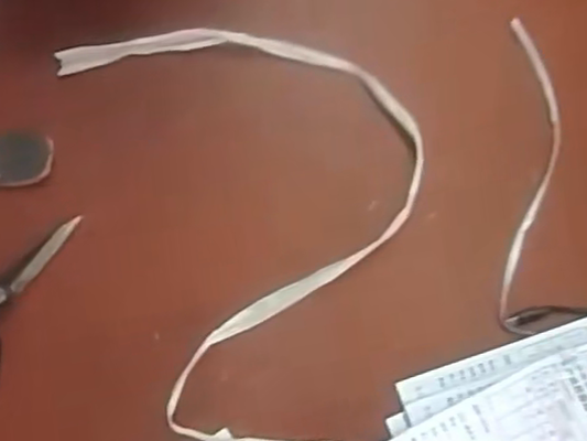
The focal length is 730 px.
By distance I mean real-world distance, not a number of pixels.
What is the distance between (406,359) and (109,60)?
31.4 centimetres

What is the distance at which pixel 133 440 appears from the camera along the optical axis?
502 millimetres

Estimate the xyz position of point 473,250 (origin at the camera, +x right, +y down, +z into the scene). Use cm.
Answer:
(12.7, 2.1, 51.4)

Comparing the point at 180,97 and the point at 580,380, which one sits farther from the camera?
the point at 180,97

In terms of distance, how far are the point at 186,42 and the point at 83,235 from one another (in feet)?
0.542

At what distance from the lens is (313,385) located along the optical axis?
0.497 metres

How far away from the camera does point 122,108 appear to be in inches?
21.68

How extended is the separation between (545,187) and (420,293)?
119 mm

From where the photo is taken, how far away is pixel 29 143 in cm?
53.6

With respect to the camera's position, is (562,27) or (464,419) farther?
(562,27)

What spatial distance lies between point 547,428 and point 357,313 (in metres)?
0.146

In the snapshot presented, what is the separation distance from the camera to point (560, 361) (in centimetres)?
48.5

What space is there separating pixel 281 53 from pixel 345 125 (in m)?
0.076

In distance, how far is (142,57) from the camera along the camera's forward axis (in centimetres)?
56.3

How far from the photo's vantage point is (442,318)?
1.665 feet

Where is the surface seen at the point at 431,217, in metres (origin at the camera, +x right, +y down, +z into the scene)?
(0.098, -0.002, 0.520)

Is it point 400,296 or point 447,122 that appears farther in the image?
point 447,122

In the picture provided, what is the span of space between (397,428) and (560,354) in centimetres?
12.0

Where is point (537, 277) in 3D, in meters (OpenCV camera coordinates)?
(0.171, 0.040, 0.511)

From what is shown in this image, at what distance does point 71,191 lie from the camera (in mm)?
530

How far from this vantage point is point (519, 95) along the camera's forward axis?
57.6cm
